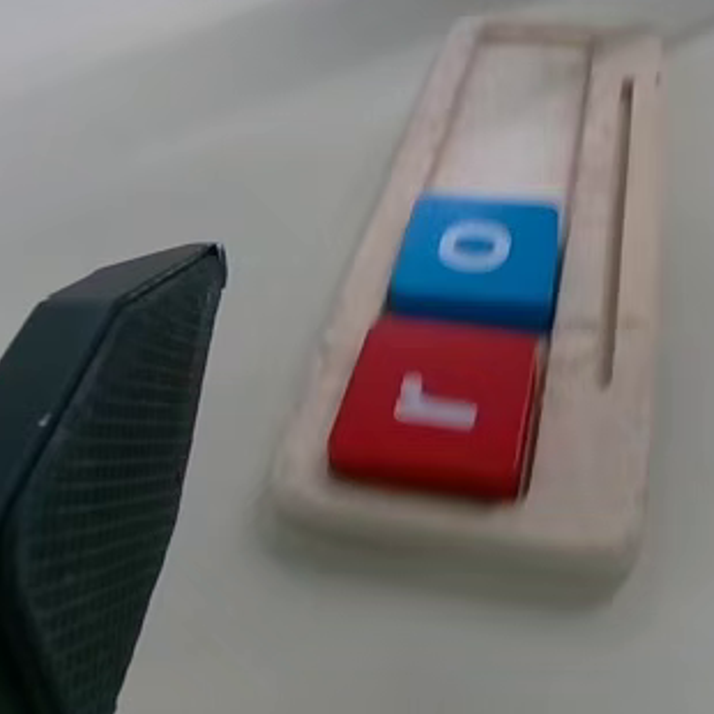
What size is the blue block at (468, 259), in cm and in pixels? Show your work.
Actual size ≈ 3.0 cm
Edges: (398, 252), (556, 269)
Apparent size = sqrt((556 - 398)^2 + (269 - 252)^2) = 159 px
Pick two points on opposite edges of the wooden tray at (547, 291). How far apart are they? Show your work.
Actual size ≈ 6.0 cm
Edges: (354, 260), (656, 309)
Apparent size = sqrt((656 - 354)^2 + (309 - 260)^2) = 306 px
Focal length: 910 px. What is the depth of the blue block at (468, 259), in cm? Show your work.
Depth = focal length * actual size / apparent size = 910 * 3.0 / 159 = 17.2 cm
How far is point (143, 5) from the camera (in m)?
0.293
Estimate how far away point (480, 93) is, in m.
0.236
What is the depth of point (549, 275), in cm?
16.9
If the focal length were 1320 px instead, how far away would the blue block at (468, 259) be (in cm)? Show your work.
Depth = focal length * actual size / apparent size = 1320 * 3.0 / 159 = 24.9 cm
